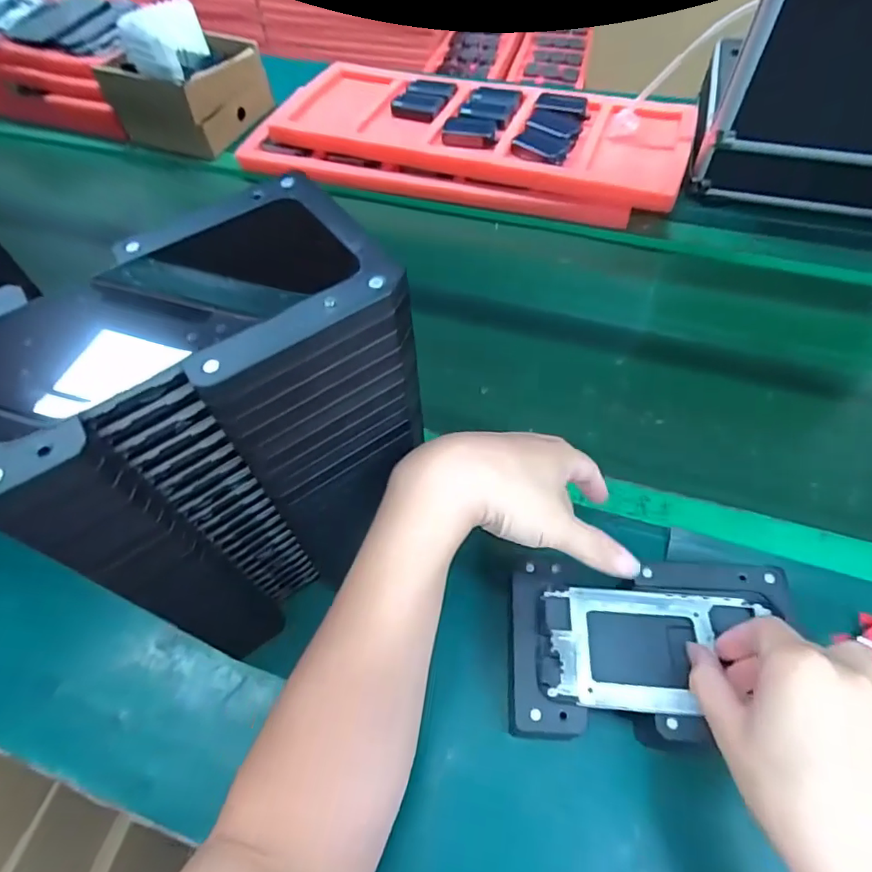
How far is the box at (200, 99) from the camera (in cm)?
81.4
